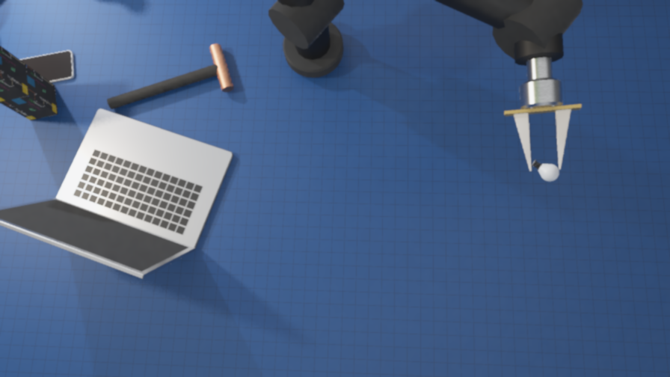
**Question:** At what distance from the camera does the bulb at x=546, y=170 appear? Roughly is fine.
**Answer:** The range from the camera to the bulb at x=546, y=170 is 876 millimeters.

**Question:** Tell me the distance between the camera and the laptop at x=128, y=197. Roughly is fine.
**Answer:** The distance between the lens and the laptop at x=128, y=197 is 1120 millimeters.

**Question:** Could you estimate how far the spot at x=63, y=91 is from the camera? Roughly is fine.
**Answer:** Along the camera's viewing axis, the spot at x=63, y=91 is 1199 millimeters out.

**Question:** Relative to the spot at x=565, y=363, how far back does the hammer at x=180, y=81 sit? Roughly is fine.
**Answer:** Behind the spot at x=565, y=363, at a greater camera distance, sits the hammer at x=180, y=81, by 153 millimeters.

